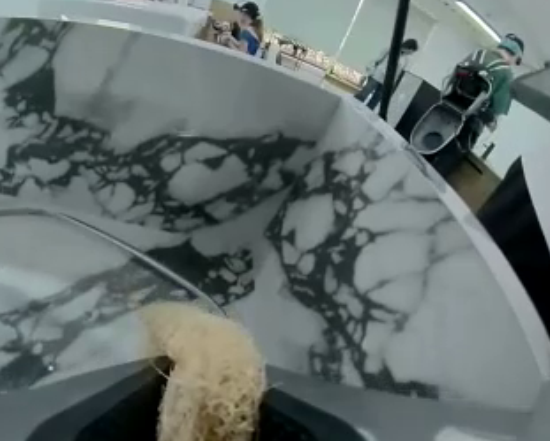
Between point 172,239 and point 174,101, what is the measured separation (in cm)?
12.6

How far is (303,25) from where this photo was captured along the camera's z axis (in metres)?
4.025

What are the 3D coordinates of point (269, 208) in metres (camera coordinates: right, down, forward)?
(-0.004, -0.011, 0.234)

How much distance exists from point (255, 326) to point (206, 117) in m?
0.161

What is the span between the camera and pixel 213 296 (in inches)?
8.33

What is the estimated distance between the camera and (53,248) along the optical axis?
0.167 metres

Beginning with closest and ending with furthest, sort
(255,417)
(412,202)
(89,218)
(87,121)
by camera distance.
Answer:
(255,417), (412,202), (87,121), (89,218)

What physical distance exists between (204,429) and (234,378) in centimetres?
2.2

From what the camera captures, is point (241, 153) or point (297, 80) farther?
point (241, 153)

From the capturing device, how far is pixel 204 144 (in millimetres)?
185

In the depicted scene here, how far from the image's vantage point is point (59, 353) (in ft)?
0.399

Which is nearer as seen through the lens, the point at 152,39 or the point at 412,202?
the point at 412,202

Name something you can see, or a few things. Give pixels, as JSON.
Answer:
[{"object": "tan loofah scrubber", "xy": [207, 356]}]

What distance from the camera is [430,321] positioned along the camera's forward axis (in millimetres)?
88

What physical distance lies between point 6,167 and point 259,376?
26.3 cm

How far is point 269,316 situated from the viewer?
0.192 metres

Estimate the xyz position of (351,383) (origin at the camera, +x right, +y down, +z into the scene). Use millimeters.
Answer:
(36, 69, 108)

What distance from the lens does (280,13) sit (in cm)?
387.0
